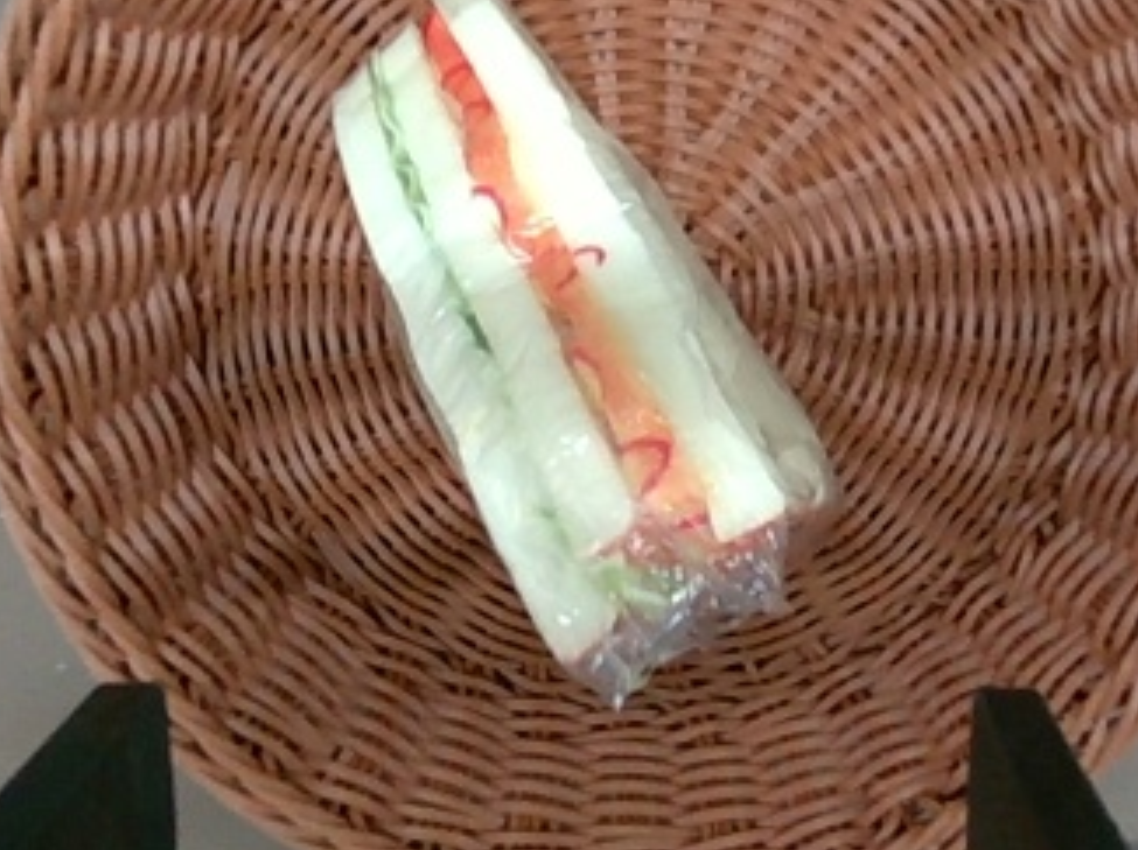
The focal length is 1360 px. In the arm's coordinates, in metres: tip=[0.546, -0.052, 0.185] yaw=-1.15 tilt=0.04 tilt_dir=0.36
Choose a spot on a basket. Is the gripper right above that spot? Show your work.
Basket: pixel (919, 12)
Going straight down, the gripper lands at: (604, 552)
Gap right in the image: about 0.070 m
Gap up in the image: about 0.093 m
Image right, in the arm's axes = (cos(yaw), sin(yaw)) = (cos(-1.15), sin(-1.15)) = (0.408, -0.913)
Image up, in the arm's axes = (-sin(yaw), cos(yaw)) = (0.913, 0.408)
Move = gap right * image right + gap up * image up = 0.070 * (0.408, -0.913) + 0.093 * (0.913, 0.408) = (0.113, -0.026) m
Target = tip + move = (0.546, -0.052) + (0.113, -0.026) = (0.659, -0.078) m
Length of the move = sqrt(0.113^2 + (-0.026)^2) = 0.116 m
Lined up (within 0.02 m)? 0.116 >= 0.02, so no
